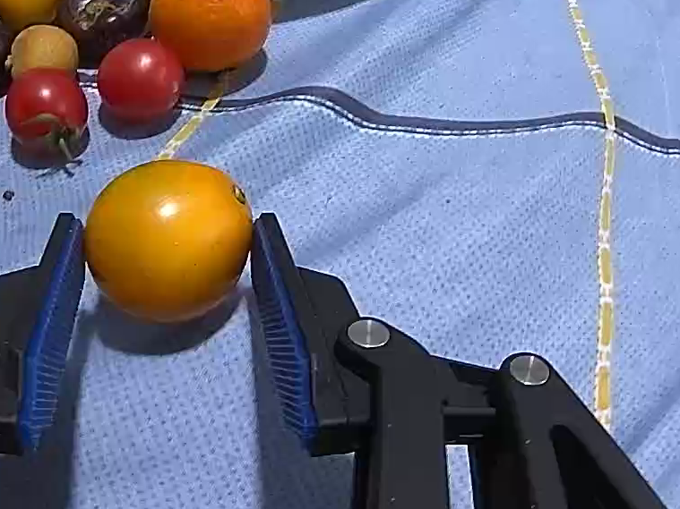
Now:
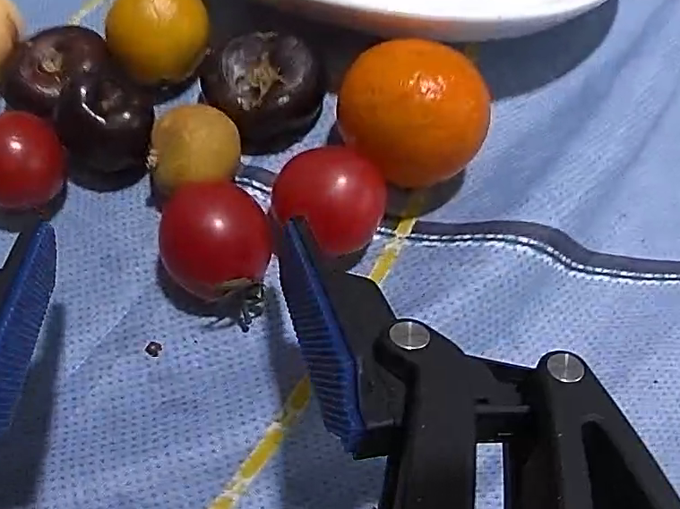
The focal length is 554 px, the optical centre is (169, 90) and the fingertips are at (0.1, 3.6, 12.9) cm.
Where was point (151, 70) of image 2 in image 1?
[19, 14]
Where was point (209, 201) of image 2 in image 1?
[40, 79]
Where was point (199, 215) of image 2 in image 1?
[32, 88]
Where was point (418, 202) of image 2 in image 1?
[223, 86]
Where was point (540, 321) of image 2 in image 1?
[330, 164]
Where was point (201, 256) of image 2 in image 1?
[29, 114]
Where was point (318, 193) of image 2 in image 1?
[125, 70]
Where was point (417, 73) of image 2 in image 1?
out of view
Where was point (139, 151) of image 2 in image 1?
[3, 64]
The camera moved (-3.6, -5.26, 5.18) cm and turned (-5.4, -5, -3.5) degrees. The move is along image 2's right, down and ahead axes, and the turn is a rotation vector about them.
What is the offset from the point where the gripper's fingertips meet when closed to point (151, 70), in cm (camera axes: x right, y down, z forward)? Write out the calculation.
In image 1: (19, 14)
Lens distortion: small
Without the rotation = (19, 14) rotated by (5.4, 5, 3.5) degrees = (74, -46)
Parallax in y = -46 - 70 = -116 px
Pixels from centre = -46 - 90 = -136 px
Depth = (focal length · move down - pixels from centre · move ahead) / parallax = (554 · (-5.26) - (-136) · 5.18) / (-116) = (-2914.04 - (-704.48)) / (-116) = -2209.56 / (-116) = 19.0 cm
Right of the camera = (x - centre x) · depth / focal length = (151 - 169) · 19.0 / 554 = -0.6 cm
Down from the camera = (y - centre y) · depth / focal length = (70 - 90) · 19.0 / 554 = -0.7 cm
From the fingertips = (right, down, depth) - fingertips = (-0.6, -0.7, 19.0) - (0.1, 3.6, 12.9) = (-0.7, -4.3, 6.1) cm
Between the fingers? no
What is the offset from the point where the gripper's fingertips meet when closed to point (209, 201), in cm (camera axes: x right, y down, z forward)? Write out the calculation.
In image 1: (40, 79)
Lens distortion: small
Without the rotation = (40, 79) rotated by (5.4, 5, 3.5) degrees = (92, 21)
Parallax in y = 21 - 201 = -180 px
Pixels from centre = 21 - 90 = -69 px
Depth = (focal length · move down - pixels from centre · move ahead) / parallax = (554 · (-5.26) - (-69) · 5.18) / (-180) = (-2914.04 - (-357.42)) / (-180) = -2556.62 / (-180) = 14.2 cm
Right of the camera = (x - centre x) · depth / focal length = (209 - 169) · 14.2 / 554 = 1.0 cm
Down from the camera = (y - centre y) · depth / focal length = (201 - 90) · 14.2 / 554 = 2.8 cm
From the fingertips = (right, down, depth) - fingertips = (1.0, 2.8, 14.2) - (0.1, 3.6, 12.9) = (0.9, -0.8, 1.3) cm
Between the fingers? maybe
